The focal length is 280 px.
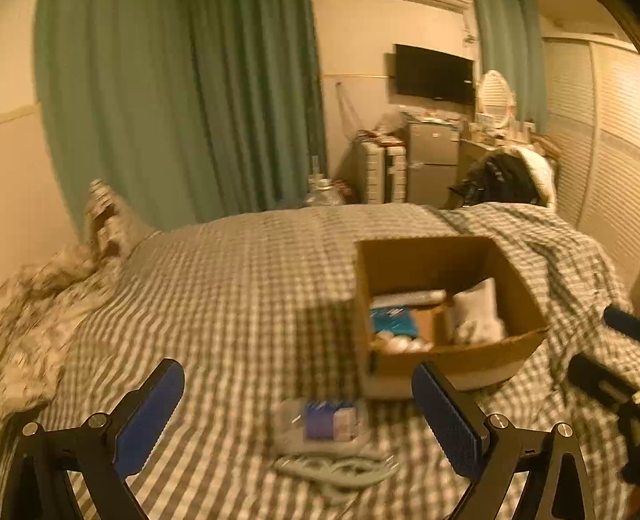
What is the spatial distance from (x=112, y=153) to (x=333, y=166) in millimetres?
1691

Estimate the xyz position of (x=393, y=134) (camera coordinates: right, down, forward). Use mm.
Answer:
(575, -964, 1921)

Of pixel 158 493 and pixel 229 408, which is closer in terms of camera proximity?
pixel 158 493

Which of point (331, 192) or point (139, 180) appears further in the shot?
point (331, 192)

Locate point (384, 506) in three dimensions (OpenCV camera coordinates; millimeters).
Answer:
(72, 242, 189)

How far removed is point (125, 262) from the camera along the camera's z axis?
0.566 metres

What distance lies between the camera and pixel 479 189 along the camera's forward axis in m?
1.244

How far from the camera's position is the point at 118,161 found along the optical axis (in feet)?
2.766

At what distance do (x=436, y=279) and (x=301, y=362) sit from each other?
24.1 cm

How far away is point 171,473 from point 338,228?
0.533 metres

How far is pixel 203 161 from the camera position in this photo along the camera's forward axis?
1871 millimetres

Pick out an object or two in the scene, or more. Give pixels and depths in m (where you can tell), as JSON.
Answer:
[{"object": "purple packet", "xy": [324, 421], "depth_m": 0.237}, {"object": "wall television", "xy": [434, 74], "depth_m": 1.716}, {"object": "open cardboard box", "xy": [452, 362], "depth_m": 0.236}, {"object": "crumpled patterned blanket", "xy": [29, 317]}, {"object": "checked bedspread", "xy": [227, 299], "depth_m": 0.445}, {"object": "blue packet", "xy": [392, 320], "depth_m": 0.352}]

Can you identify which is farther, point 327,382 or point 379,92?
point 379,92

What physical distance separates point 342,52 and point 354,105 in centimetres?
46.1

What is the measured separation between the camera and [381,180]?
1.805m

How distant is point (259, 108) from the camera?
192.0cm

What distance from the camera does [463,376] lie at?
0.250 metres

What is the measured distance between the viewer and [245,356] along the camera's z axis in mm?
362
